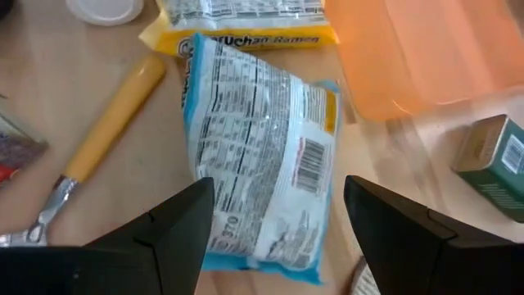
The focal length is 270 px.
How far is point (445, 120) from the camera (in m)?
0.250
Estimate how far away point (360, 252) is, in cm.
20.3
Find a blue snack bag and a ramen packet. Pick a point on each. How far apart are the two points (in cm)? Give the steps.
Blue snack bag: pixel (260, 117), depth ≈ 14.6 cm
Ramen packet: pixel (248, 24), depth ≈ 17.7 cm
Difference across the image ≈ 6.6 cm
Depth difference = 17.7 − 14.6 = 3.1 cm
Total distance = √(difference across the image² + depth difference²) = √(6.6² + 3.1²) = 7.3 cm
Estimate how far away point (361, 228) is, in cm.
9.3
